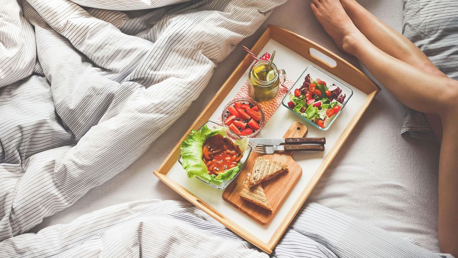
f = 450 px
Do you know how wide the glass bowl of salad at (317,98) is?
0.15 m
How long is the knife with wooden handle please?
0.21 m
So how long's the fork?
0.19 m
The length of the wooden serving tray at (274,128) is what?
0.56 m
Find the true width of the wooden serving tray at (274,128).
0.36 m
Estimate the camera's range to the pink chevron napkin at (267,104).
1.26 m
